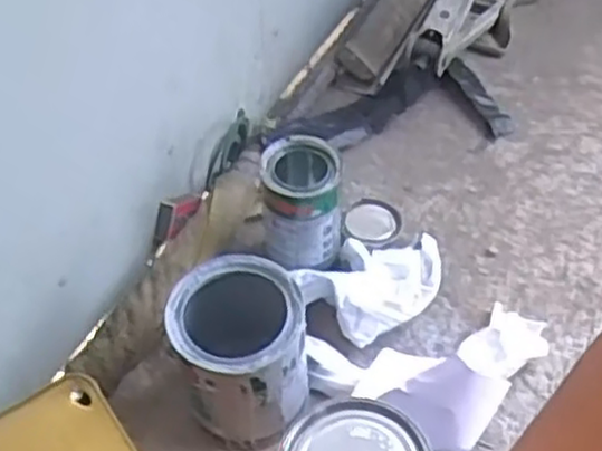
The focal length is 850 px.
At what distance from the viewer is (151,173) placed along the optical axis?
2.564 feet

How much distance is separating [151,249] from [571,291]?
0.408m

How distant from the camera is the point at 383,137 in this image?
945 millimetres

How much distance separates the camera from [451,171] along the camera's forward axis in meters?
0.920

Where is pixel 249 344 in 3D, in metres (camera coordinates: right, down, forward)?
(-0.048, 0.110, 0.785)

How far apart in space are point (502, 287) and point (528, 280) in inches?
1.12

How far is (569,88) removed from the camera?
1.011 m

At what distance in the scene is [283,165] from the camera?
2.514 feet

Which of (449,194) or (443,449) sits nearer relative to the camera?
(443,449)

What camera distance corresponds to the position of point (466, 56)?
1.015 metres

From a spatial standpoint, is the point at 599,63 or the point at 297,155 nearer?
the point at 297,155

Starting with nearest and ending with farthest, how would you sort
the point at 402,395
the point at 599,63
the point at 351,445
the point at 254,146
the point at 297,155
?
the point at 351,445 → the point at 402,395 → the point at 297,155 → the point at 254,146 → the point at 599,63

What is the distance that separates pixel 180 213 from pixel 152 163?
6.6cm

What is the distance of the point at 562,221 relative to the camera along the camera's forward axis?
870 mm

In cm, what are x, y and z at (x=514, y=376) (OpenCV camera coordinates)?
(18.9, 13.4, 74.6)

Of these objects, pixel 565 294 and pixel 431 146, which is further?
pixel 431 146

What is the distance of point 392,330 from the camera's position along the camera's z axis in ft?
2.549

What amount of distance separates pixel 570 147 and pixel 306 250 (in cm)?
35.2

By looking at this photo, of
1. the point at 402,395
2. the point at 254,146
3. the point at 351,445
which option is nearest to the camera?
the point at 351,445

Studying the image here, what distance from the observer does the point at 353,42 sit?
98.5 cm

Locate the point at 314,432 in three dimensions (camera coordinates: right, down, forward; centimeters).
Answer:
(0.9, 14.1, 57.7)

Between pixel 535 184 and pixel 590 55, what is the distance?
0.234 m

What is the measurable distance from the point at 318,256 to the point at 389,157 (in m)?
0.192
